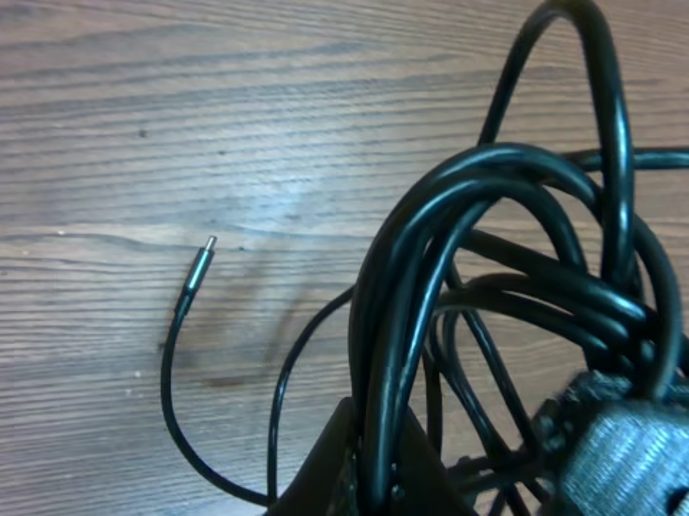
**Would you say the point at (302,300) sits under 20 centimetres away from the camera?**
No.

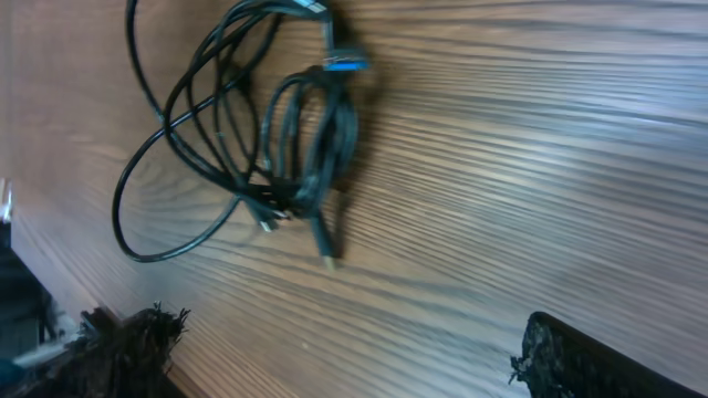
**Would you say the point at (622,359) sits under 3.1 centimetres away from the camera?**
No.

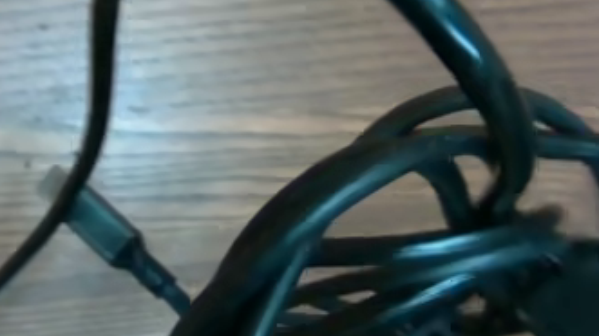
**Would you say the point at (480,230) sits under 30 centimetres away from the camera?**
Yes.

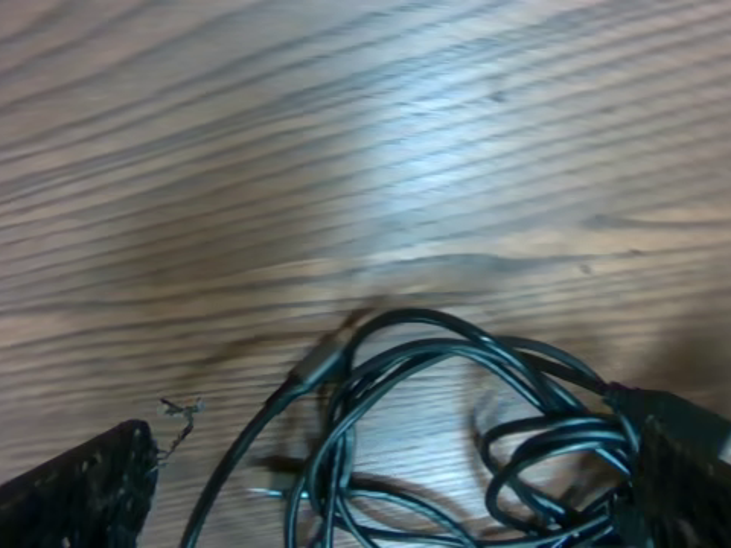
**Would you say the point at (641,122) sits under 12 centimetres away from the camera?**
No.

